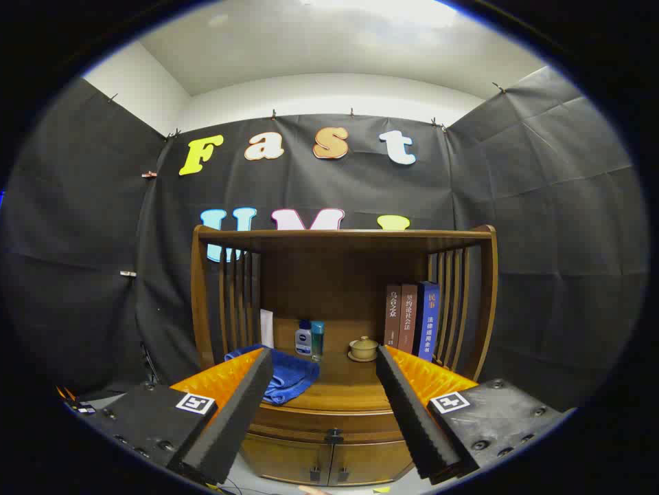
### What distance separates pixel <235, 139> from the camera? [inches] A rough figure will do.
Estimated at 46 inches.

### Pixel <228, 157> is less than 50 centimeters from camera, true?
no

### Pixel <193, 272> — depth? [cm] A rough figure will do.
Close to 35 centimeters.

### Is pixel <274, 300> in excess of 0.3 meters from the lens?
yes

